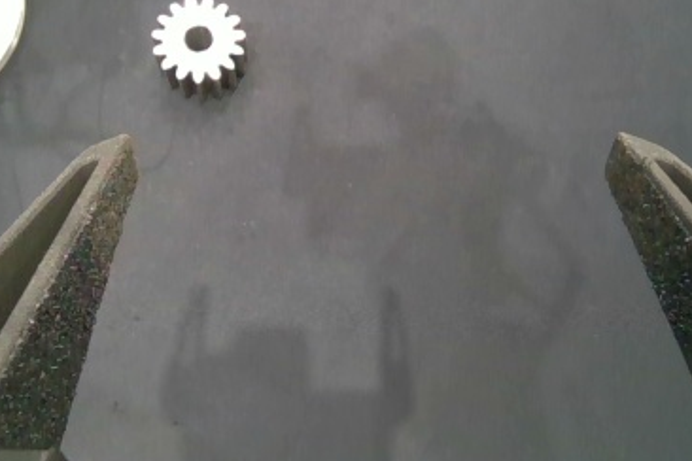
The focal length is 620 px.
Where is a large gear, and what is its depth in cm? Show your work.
Pixel: (199, 36)
Endpoints: (198, 0), (198, 91)
Span in the image = 91 - 0 = 91 px
Actual span ≈ 5.2 cm
Distance from the camera = focal length * actual span / span in the image = 620 * 5.2 / 91 = 35.4 cm
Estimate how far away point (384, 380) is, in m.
0.332
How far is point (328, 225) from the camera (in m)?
0.347
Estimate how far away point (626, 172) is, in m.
0.118
